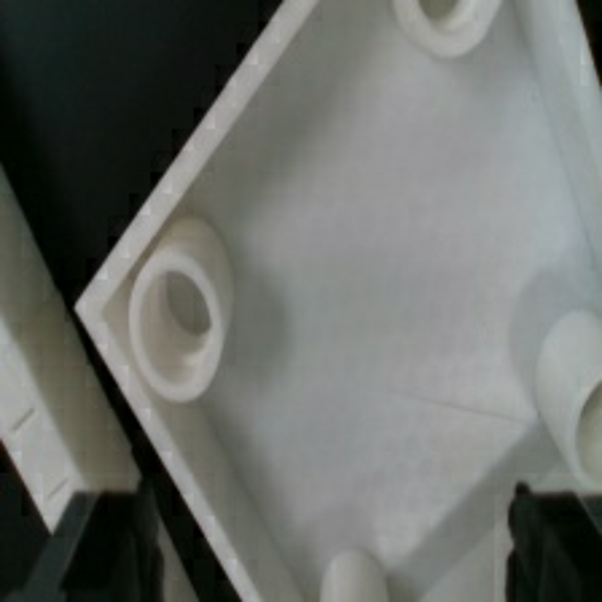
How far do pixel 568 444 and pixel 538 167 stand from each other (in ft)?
0.196

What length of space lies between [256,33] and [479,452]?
0.138 m

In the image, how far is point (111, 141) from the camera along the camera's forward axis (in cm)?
16.5

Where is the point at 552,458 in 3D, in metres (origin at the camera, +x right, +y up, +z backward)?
(0.110, -0.041, -0.189)

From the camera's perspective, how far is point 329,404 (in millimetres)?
185

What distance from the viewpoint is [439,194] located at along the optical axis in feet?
0.547

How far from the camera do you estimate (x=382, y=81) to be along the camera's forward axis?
15.8 cm

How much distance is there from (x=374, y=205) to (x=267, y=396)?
0.065 m

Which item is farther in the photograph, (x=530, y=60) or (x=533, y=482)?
(x=533, y=482)

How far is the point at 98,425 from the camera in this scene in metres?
0.180

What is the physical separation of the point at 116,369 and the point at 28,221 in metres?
0.058

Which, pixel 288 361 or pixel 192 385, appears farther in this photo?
pixel 288 361

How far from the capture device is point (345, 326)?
0.178m

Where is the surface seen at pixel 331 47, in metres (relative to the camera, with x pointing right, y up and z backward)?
(0.010, 0.052, -0.156)

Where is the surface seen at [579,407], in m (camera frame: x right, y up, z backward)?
(0.099, -0.023, -0.154)

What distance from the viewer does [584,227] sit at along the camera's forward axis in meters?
0.168

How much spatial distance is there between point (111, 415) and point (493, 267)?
0.548 ft

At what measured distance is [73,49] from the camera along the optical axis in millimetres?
159

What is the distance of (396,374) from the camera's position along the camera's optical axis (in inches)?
7.17

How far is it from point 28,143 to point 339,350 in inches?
5.21
